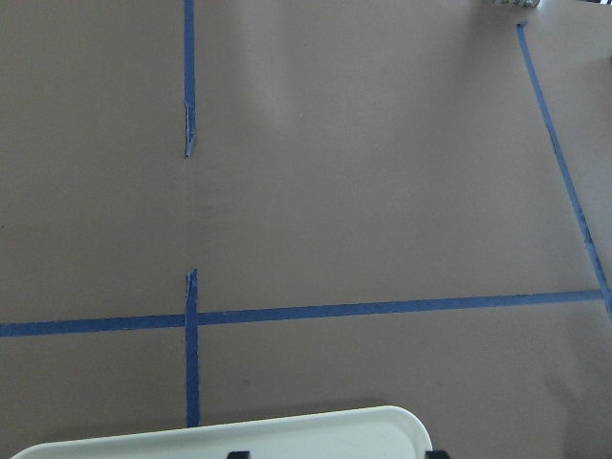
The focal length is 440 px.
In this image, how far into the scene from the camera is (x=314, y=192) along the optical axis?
1.365ft

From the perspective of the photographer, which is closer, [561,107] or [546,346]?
[546,346]

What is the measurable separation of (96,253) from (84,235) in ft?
0.061

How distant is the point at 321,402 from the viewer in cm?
35.4

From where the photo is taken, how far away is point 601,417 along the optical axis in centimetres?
39.6

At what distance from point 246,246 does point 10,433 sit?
0.214 metres

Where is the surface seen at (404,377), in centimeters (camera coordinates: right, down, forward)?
(8.3, 12.3, 37.4)

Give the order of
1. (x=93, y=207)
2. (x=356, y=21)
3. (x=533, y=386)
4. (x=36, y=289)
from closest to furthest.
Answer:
(x=36, y=289) < (x=93, y=207) < (x=533, y=386) < (x=356, y=21)

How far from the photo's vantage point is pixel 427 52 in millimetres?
504

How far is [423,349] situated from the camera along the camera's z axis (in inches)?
15.17

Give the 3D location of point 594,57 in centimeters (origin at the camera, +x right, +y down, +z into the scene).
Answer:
(36.4, -22.0, 55.7)

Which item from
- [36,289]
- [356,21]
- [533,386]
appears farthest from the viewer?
[356,21]

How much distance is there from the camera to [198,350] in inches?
13.72

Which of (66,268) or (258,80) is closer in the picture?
(66,268)

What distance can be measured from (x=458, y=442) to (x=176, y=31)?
1.515ft

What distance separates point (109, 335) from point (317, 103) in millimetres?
287

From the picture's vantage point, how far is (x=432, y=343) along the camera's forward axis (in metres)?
0.389

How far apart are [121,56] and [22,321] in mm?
255

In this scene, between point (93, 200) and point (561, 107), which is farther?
point (561, 107)

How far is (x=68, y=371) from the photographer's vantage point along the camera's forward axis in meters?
0.325

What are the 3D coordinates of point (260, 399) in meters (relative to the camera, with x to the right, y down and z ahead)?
(-0.035, 0.131, 0.346)

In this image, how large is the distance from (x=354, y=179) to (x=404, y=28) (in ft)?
0.691

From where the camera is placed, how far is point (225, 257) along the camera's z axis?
1.238 ft
